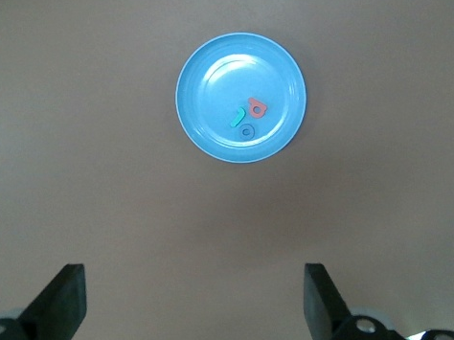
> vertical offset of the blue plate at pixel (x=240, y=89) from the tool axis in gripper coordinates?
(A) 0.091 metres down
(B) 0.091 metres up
(B) 0.091 metres up
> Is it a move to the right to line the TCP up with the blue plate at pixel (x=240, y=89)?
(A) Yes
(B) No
(A) Yes
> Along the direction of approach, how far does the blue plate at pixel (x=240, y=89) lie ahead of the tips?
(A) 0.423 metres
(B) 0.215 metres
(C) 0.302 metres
(A) 0.423 metres
